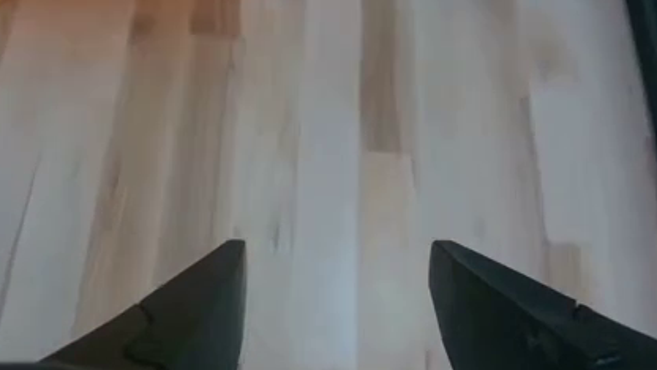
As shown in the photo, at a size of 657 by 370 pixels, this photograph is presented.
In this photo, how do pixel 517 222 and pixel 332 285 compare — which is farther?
pixel 517 222

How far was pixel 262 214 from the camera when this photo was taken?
1.124 ft

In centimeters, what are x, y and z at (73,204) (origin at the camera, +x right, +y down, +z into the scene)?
(-16.8, 1.3, 32.6)

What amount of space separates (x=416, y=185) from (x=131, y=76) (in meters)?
0.219

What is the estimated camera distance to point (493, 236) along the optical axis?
1.183 feet

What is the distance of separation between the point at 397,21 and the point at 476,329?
35.6 cm

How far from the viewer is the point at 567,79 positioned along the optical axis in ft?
1.348

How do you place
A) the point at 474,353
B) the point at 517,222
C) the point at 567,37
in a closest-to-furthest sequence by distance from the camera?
the point at 474,353 < the point at 517,222 < the point at 567,37

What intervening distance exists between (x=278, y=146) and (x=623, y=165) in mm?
255

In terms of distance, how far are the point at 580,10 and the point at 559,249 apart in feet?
0.684

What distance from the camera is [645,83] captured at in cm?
41.7

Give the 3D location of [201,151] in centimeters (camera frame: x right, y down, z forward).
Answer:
(-8.9, -2.4, 35.0)

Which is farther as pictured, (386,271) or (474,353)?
(386,271)

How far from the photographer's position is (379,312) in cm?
33.3

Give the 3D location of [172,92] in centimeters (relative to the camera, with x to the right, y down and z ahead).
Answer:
(-11.3, -6.7, 36.1)

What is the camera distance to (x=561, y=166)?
38.6cm

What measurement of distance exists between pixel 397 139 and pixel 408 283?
102 millimetres

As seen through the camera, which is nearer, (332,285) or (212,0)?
(332,285)

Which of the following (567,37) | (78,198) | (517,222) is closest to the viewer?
(78,198)

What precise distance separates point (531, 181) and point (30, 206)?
345mm

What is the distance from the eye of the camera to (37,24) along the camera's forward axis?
0.363 meters

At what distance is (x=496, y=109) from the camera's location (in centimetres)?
39.4

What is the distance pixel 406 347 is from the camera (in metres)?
0.329
